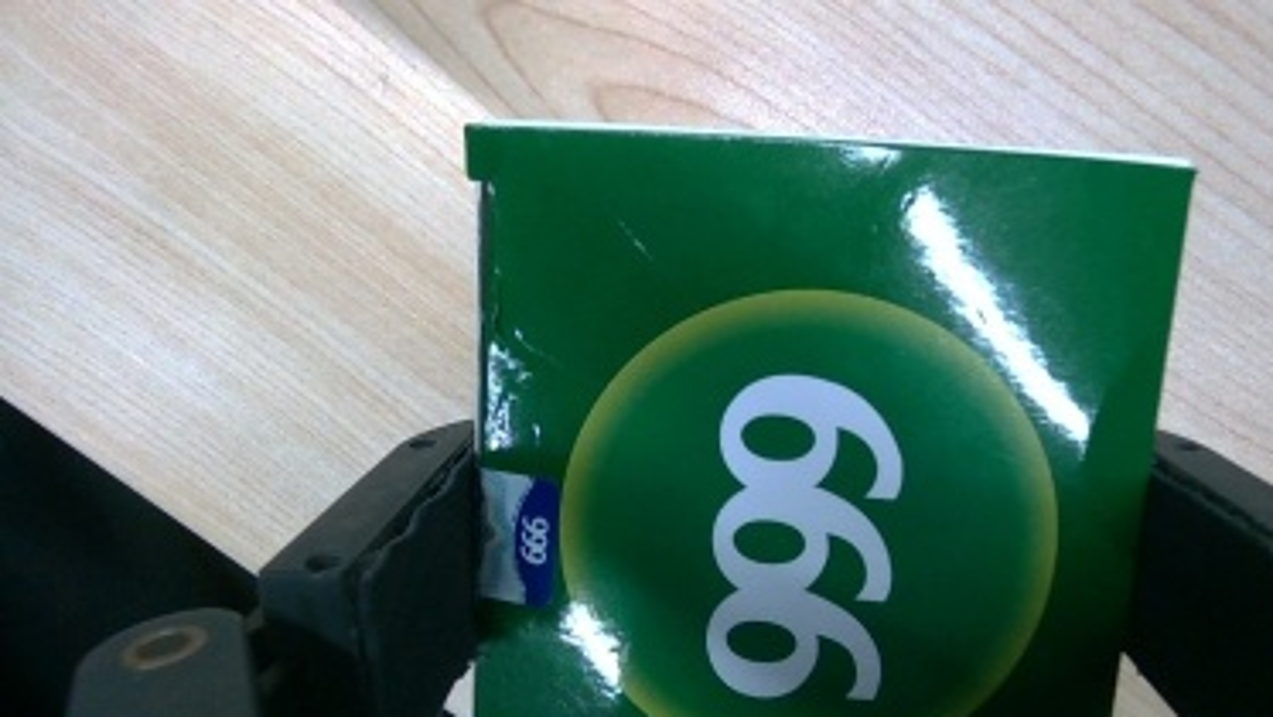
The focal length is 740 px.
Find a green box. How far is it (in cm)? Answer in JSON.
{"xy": [827, 332], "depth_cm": 7.2}
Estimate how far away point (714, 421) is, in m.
0.075
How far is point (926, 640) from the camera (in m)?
0.077
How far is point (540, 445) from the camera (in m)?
0.076
